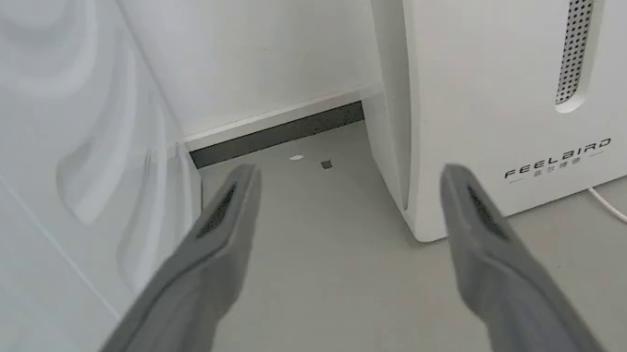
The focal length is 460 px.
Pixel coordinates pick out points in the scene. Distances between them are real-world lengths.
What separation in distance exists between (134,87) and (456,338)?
0.511 metres

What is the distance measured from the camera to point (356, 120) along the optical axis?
0.860 m

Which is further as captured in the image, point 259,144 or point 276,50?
point 259,144

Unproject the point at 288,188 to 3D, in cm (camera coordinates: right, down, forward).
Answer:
(-4.0, 2.1, 76.6)

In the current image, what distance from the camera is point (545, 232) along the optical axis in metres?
0.583

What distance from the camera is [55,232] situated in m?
0.325

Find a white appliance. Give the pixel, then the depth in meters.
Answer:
[493,8], 0.383 meters

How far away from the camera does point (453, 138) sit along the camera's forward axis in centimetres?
47.6

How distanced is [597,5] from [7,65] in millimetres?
501

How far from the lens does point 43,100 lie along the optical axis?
1.196 feet

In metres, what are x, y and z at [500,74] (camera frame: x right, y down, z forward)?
(0.184, -0.100, 0.430)

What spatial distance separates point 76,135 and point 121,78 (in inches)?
7.73

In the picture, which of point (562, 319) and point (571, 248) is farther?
point (571, 248)

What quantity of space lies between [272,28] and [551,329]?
727 mm

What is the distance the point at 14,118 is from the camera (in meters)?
0.317

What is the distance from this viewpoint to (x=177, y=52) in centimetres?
73.8

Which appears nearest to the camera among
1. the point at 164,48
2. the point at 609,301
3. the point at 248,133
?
the point at 609,301

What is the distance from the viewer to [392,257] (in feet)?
2.021
